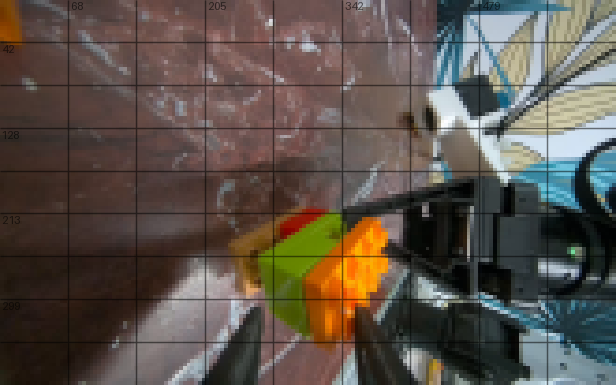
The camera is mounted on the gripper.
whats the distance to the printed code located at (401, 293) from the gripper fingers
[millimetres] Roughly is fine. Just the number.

351

